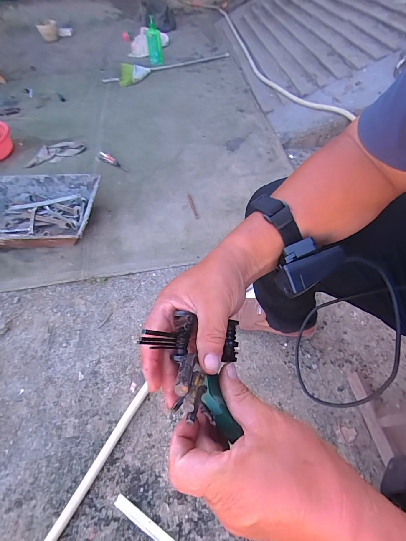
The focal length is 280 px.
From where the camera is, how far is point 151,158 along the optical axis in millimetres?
1200

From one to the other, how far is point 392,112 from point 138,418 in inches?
28.28

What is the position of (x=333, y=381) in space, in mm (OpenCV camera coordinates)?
(326, 279, 707)

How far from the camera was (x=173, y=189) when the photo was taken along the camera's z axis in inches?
43.15

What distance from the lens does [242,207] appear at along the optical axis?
104.0 cm

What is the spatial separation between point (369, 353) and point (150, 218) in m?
0.80

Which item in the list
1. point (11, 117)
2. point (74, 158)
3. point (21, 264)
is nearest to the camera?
point (21, 264)

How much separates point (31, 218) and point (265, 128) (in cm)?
108.2

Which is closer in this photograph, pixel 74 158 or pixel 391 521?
pixel 391 521

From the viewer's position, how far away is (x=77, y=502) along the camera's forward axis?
0.56 metres

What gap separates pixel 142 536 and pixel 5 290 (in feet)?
2.38

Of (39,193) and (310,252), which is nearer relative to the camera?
(310,252)

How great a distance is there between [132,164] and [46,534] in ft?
3.71

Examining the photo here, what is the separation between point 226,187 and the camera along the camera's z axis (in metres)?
1.12

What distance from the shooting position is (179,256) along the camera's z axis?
91.4 cm

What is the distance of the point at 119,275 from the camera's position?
87.4cm

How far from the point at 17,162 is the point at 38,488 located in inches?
47.41

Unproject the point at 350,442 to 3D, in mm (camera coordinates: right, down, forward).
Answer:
(332, 386, 635)

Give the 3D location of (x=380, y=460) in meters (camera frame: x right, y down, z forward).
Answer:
(0.385, 0.412, 0.615)

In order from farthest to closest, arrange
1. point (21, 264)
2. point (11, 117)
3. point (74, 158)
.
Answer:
point (11, 117) > point (74, 158) > point (21, 264)

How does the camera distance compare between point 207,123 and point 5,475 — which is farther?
point 207,123

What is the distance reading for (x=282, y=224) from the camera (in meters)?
0.29

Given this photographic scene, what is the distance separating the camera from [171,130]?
1.28m
